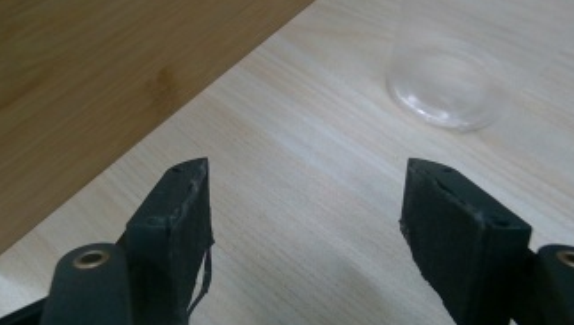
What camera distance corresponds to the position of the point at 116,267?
0.061 meters

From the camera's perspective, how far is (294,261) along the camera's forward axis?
0.126m

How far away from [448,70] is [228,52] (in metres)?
0.087

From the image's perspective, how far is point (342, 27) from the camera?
0.611 ft

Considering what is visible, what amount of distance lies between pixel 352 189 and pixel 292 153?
2.6cm

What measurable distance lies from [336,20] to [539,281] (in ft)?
0.510

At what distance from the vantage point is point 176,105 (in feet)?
0.512

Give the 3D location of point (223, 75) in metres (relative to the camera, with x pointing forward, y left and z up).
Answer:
(0.169, 0.028, 0.038)

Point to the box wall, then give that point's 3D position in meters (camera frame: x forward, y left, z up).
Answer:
(77, 63), at (0.109, 0.061, 0.029)

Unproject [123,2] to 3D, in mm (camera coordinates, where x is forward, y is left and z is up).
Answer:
(111, 48, 47)

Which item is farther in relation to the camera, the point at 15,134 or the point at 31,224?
the point at 31,224

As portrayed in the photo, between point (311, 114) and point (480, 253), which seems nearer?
point (480, 253)

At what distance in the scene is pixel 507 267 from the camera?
0.222ft

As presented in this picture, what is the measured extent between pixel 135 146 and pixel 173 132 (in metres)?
0.015

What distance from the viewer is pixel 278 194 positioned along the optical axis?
0.139 metres

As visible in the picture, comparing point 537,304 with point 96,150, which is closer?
point 537,304

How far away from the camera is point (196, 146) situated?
14.9 centimetres

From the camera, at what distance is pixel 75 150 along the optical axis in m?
0.126
